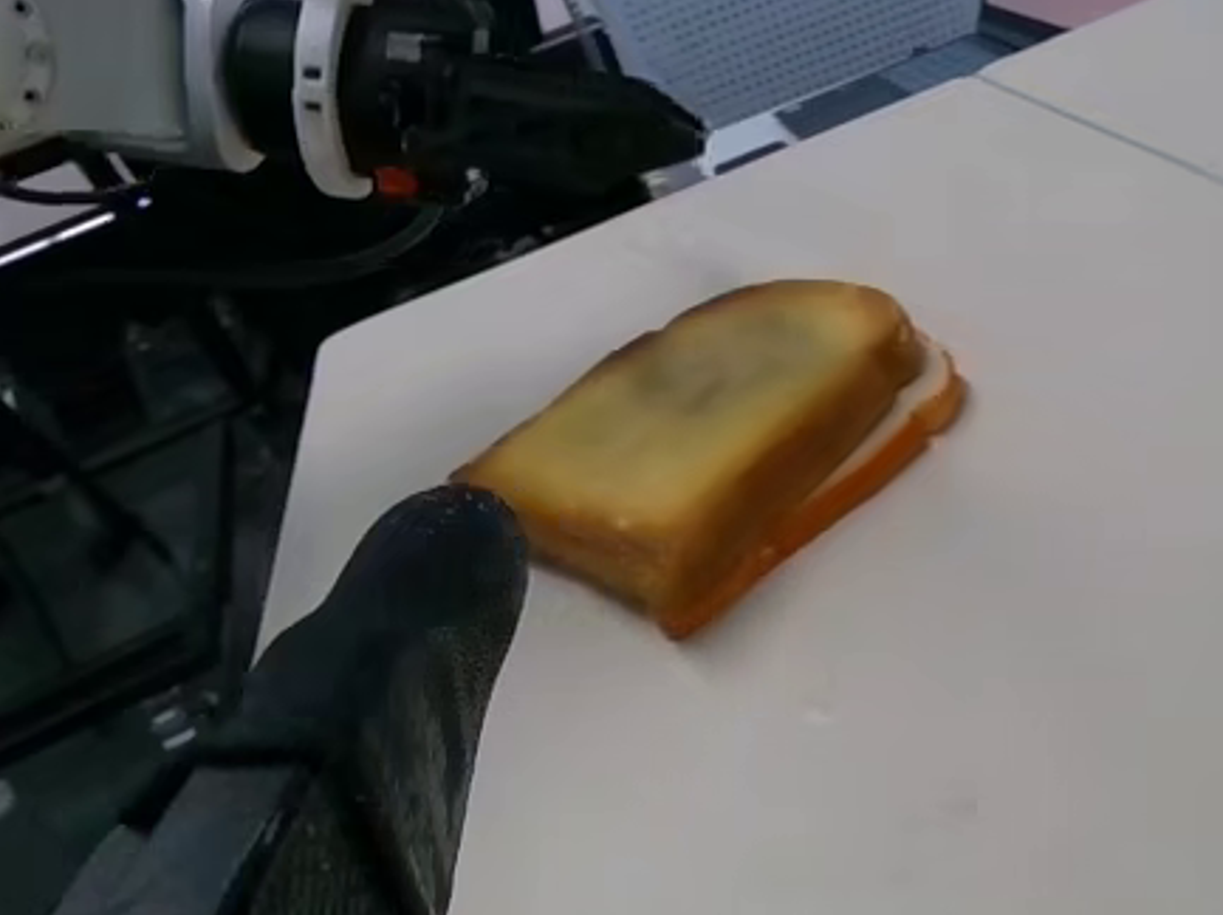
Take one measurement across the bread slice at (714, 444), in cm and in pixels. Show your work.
Physical size ≈ 14.1 cm
Endpoints: (560, 566), (895, 302)
Size in the image = sqrt((895 - 560)^2 + (566 - 302)^2) = 427 px
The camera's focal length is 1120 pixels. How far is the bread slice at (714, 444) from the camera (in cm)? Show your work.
Depth = focal length * physical size / size in the image = 1120 * 14.1 / 427 = 37.0 cm
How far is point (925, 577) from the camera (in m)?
0.297
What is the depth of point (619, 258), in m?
0.561
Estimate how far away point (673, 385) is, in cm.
38.4
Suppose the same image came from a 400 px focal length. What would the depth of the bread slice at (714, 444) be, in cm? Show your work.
Depth = focal length * physical size / size in the image = 400 * 14.1 / 427 = 13.2 cm
